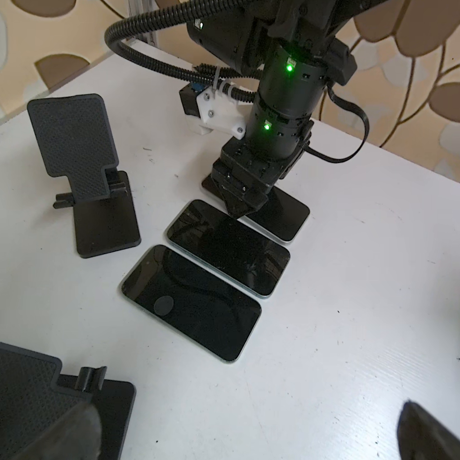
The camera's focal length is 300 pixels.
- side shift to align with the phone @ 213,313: left: 3.7 cm
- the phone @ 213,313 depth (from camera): 32.8 cm
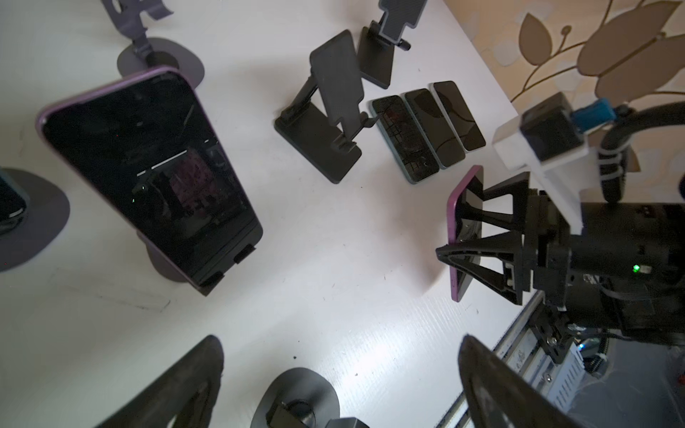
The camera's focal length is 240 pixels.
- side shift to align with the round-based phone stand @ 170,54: left: 20.6 cm
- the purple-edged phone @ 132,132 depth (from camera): 12.9 cm
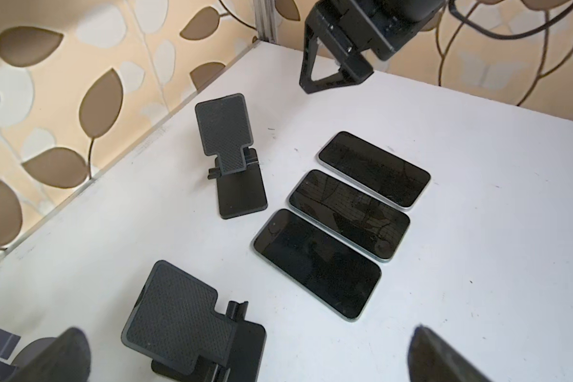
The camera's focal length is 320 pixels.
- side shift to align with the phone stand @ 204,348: left: 3.8 cm
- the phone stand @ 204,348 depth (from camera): 28.2 cm
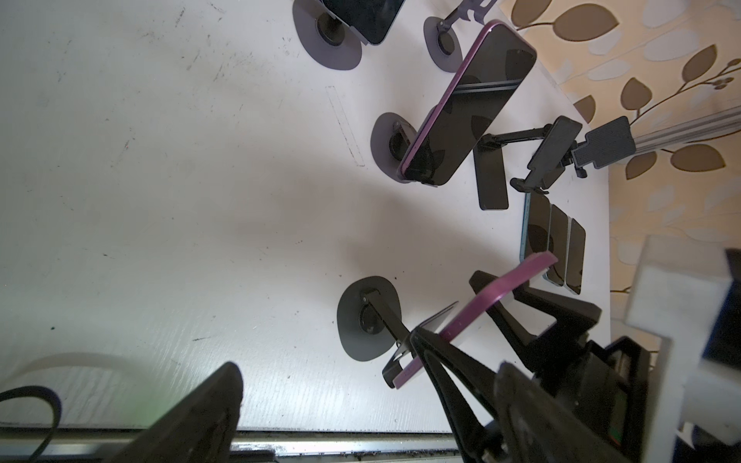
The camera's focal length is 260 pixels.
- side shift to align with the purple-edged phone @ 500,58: right: 11.6 cm
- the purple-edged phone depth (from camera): 22.3 cm
